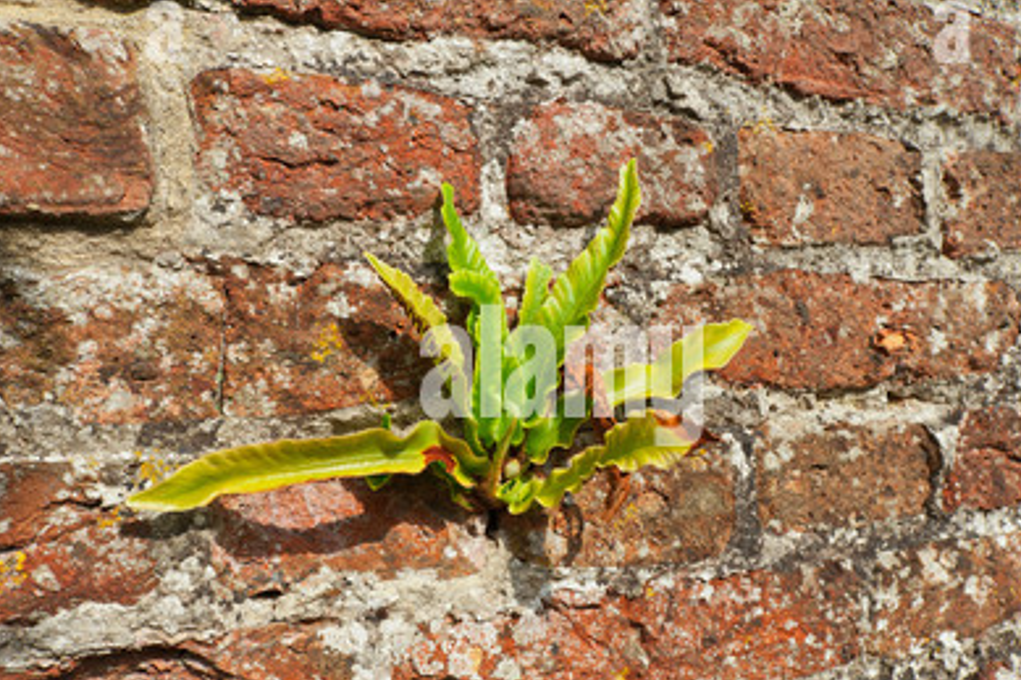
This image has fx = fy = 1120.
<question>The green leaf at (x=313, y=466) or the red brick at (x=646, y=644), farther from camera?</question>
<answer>The red brick.</answer>
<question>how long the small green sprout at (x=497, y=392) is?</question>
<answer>Approximately 29.3 centimetres.</answer>
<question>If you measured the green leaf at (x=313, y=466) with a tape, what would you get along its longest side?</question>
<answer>Approximately 14.4 centimetres.</answer>
